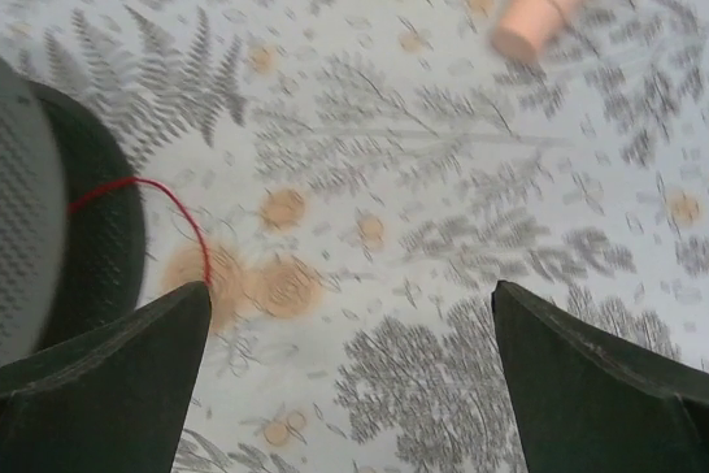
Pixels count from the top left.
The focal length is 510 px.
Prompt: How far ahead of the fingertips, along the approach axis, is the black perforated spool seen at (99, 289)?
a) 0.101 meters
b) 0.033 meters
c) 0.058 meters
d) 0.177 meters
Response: c)

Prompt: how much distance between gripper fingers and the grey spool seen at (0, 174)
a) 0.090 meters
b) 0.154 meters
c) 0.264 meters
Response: b)

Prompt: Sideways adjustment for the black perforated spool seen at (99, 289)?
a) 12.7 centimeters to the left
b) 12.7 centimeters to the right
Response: a)

